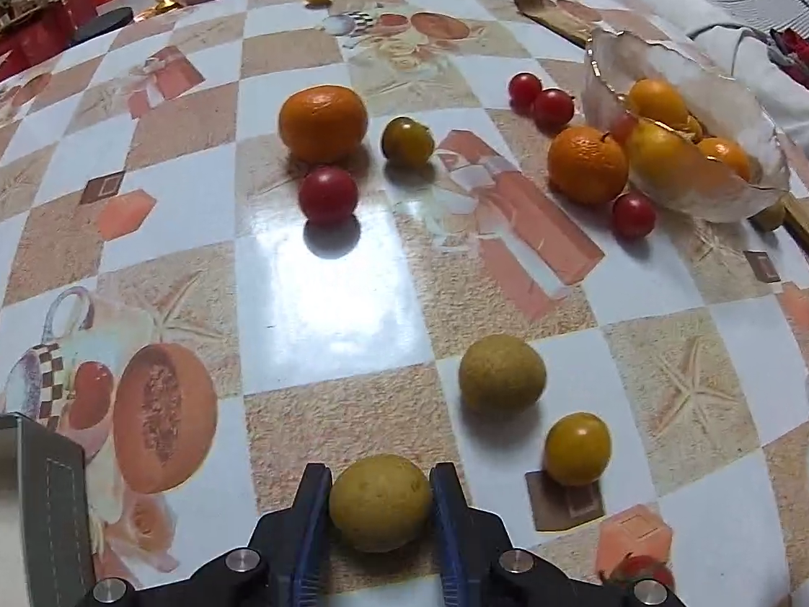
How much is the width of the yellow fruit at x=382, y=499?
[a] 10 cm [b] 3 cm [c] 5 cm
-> [b] 3 cm
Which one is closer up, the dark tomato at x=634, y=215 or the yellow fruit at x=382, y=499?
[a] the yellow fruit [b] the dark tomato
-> [a] the yellow fruit
